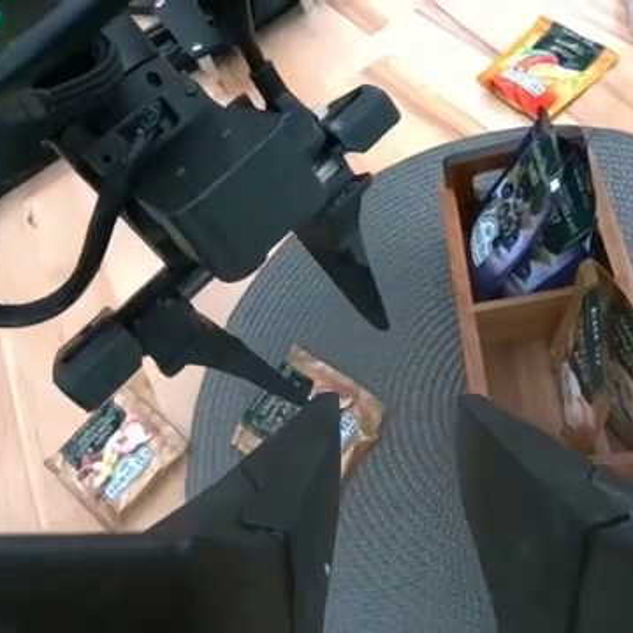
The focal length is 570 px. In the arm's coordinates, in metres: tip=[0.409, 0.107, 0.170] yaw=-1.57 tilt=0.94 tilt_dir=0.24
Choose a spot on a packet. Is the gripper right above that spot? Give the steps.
Packet: at (554, 62)
Spot straight below the gripper: (497, 557)
Offset right in the picture ≈ 0.081 m
Offset up in the picture ≈ 0.313 m
Picture right, in the arm's axes = (cos(yaw), sin(yaw)) = (cos(-1.57), sin(-1.57)) = (0.001, -1.000)
Picture up, in the arm's axes = (-sin(yaw), cos(yaw)) = (1.000, 0.001)
Move = offset right · picture right + offset up · picture up = 0.081 · (0.001, -1.000) + 0.313 · (1.000, 0.001) = (0.313, -0.081) m
Goal = tip + move = (0.409, 0.107) + (0.313, -0.081) = (0.722, 0.026) m
Distance to move = √(0.313² + (-0.081)²) = 0.323 m
Lined up (within 0.02 m)? 0.323 ≥ 0.02, so no
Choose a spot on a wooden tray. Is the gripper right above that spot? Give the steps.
Wooden tray: at (507, 326)
Spot straight below the gripper: (497, 557)
Offset right in the picture ≈ 0.021 m
Offset up in the picture ≈ 0.098 m
Picture right, in the arm's axes = (cos(yaw), sin(yaw)) = (cos(-1.57), sin(-1.57)) = (0.001, -1.000)
Picture up, in the arm's axes = (-sin(yaw), cos(yaw)) = (1.000, 0.001)
Move = offset right · picture right + offset up · picture up = 0.021 · (0.001, -1.000) + 0.098 · (1.000, 0.001) = (0.098, -0.021) m
Goal = tip + move = (0.409, 0.107) + (0.098, -0.021) = (0.507, 0.086) m
Distance to move = √(0.098² + (-0.021)²) = 0.100 m
Lined up (within 0.02 m)? 0.100 ≥ 0.02, so no
